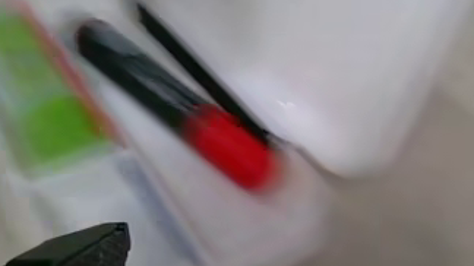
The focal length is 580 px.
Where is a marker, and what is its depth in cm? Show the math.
Pixel: (201, 123)
Endpoints: (160, 120), (187, 88)
Size in pixels = √((187 − 160)² + (120 − 88)²) = 42 px
True size ≈ 1.6 cm
Depth = focal length × true size / size in pixels = 580 × 1.6 / 42 = 22.1 cm
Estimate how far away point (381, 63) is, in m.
0.17
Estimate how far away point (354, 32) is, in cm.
17.7
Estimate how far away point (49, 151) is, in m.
0.21
